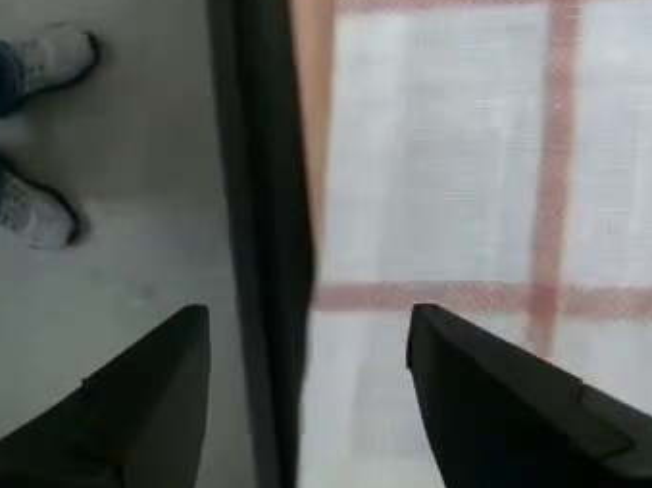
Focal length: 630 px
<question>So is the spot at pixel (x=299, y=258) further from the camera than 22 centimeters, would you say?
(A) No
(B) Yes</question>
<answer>A</answer>
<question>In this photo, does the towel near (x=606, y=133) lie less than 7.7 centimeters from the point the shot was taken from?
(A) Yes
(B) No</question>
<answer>B</answer>
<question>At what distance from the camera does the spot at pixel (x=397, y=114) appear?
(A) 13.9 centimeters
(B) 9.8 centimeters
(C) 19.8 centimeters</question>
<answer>A</answer>
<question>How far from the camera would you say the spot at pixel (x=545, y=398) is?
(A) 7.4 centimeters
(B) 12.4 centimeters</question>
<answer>A</answer>
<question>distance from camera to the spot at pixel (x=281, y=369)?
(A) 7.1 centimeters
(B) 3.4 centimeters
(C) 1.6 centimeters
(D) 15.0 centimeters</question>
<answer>D</answer>
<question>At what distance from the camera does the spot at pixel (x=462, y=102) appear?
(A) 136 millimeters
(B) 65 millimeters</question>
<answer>A</answer>
